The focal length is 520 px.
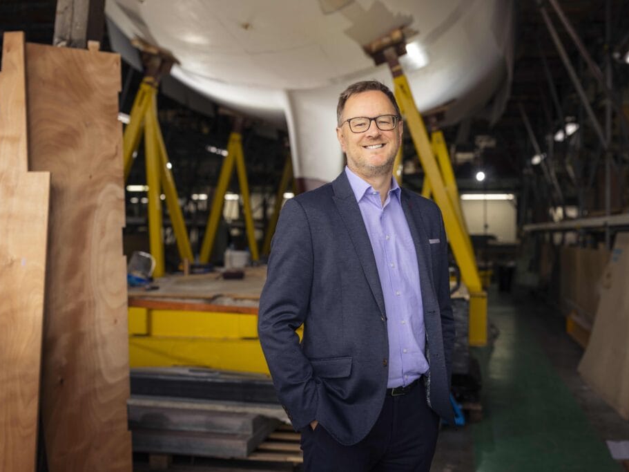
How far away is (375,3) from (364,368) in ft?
10.8

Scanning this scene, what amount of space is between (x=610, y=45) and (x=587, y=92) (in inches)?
178

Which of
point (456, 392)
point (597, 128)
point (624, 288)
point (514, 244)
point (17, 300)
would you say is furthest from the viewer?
point (514, 244)

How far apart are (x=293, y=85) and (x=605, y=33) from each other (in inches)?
181

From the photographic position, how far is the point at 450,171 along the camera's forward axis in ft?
24.7

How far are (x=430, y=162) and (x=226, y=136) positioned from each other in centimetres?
951

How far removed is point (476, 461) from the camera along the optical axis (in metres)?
3.36

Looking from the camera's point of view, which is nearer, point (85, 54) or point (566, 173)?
point (85, 54)

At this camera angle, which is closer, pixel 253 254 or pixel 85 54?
pixel 85 54

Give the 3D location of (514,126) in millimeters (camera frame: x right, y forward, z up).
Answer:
(5314, 13840, 2922)

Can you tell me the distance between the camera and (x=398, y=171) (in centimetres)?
675

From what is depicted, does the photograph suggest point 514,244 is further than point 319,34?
Yes

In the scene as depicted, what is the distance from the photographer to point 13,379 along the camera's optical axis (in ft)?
7.14

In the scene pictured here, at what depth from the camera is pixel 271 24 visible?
4006mm

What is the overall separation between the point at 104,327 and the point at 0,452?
2.09 feet

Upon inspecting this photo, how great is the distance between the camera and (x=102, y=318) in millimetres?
2511

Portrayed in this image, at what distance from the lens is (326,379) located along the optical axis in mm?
1614

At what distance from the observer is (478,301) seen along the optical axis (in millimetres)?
5029

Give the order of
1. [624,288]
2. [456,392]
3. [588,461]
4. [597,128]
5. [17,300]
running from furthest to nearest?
1. [597,128]
2. [624,288]
3. [456,392]
4. [588,461]
5. [17,300]

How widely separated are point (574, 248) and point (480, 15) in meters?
4.91

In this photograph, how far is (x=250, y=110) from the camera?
6100mm

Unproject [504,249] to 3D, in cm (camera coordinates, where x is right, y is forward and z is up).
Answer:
(702, 1921, -51)

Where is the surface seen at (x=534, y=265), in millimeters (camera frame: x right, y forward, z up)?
(5264, 12411, -694)
